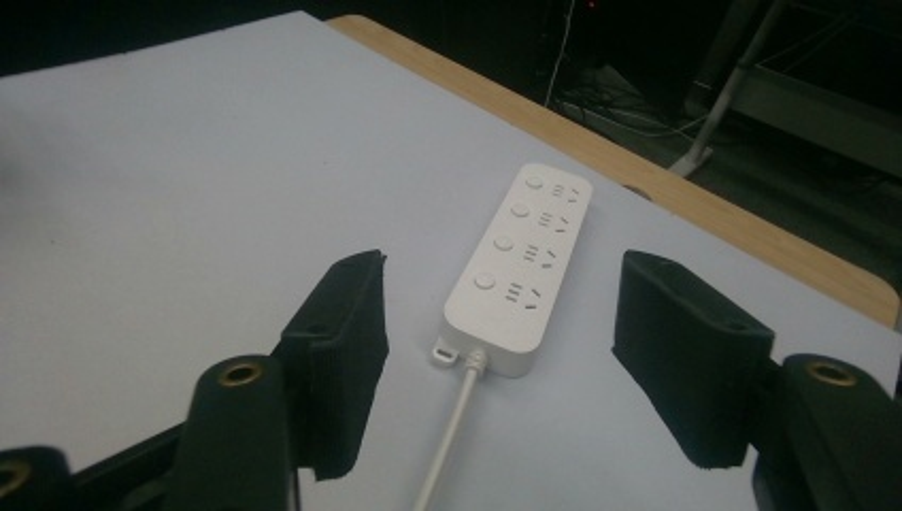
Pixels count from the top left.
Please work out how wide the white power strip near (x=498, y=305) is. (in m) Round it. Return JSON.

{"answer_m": 0.06}

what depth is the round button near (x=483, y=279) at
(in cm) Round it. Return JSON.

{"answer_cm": 32}

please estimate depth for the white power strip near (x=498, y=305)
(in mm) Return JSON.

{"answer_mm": 308}

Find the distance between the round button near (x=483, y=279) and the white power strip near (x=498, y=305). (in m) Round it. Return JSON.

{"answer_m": 0.02}

